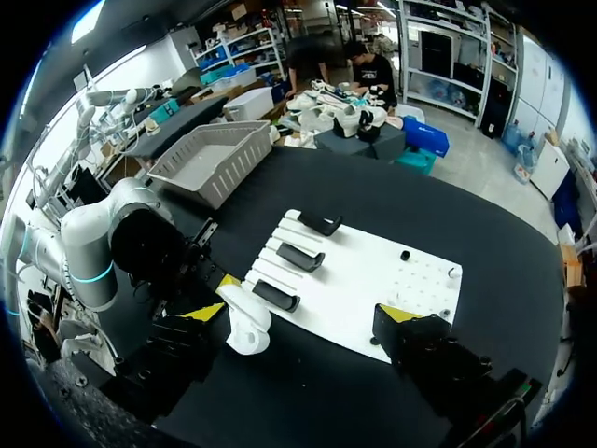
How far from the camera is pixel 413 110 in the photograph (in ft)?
3.868

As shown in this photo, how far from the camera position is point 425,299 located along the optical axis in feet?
0.694

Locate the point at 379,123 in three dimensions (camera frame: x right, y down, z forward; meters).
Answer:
(0.309, -0.447, 0.660)

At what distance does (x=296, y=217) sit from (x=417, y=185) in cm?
23.8

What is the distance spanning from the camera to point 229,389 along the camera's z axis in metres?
0.199

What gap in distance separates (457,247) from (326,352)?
9.93 inches

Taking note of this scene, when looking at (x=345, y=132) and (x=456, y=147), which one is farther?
(x=456, y=147)

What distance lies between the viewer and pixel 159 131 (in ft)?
3.571

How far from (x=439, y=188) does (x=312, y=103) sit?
1.108 meters

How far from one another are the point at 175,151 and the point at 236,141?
0.725 ft

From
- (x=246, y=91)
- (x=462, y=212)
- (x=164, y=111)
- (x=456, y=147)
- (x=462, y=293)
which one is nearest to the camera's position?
(x=462, y=293)

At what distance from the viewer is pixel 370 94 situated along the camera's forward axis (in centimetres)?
99.0

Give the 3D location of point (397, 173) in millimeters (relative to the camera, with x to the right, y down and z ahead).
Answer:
(189, -122, 346)

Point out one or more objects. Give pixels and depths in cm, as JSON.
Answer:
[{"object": "case", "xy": [244, 322], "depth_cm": 12.8}]

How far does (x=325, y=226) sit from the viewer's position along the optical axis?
279mm

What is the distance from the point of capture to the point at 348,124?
62.5 centimetres

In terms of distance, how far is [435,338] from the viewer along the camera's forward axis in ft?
0.176

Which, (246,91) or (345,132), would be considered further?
(246,91)
